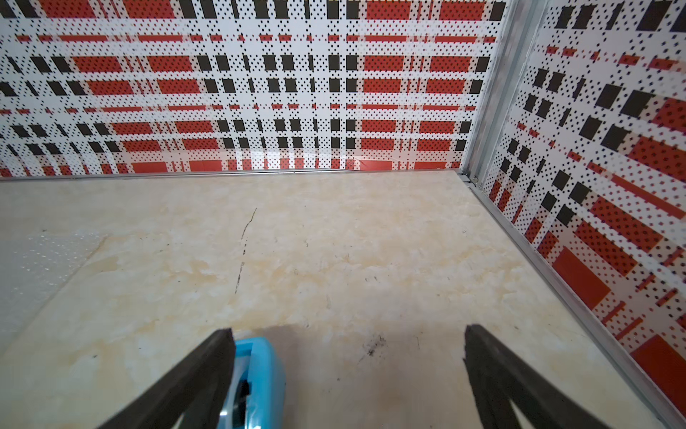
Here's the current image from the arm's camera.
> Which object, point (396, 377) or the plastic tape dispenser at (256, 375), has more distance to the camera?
Point (396, 377).
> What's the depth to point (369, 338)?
Roughly 0.227 m.
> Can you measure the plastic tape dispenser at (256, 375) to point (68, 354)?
Roughly 0.193 m.
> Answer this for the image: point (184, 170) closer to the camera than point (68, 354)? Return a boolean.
False
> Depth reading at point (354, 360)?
Roughly 0.212 m.
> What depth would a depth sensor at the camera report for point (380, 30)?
Roughly 0.400 m.
